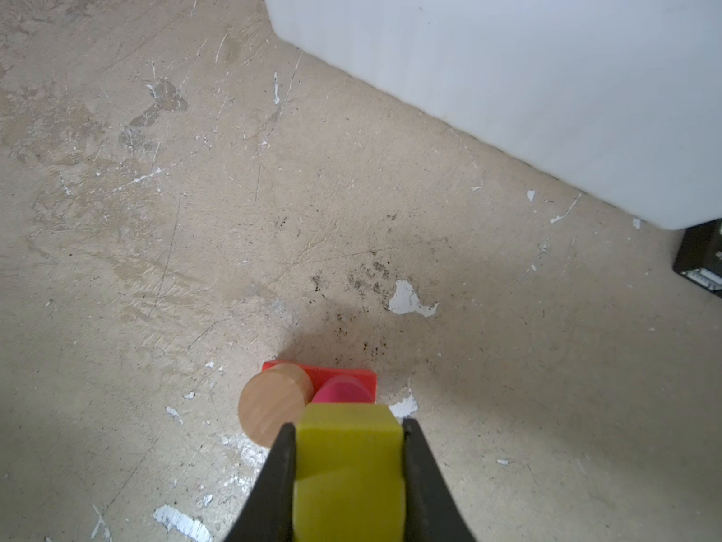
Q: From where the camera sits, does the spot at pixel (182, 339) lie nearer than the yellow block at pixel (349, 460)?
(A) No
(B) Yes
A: (A)
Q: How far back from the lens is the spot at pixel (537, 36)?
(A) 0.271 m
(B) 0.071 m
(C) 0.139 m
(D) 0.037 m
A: (C)
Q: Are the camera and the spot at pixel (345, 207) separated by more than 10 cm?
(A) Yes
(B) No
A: (A)
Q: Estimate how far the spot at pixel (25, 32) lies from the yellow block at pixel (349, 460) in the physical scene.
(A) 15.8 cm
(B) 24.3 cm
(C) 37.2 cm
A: (C)
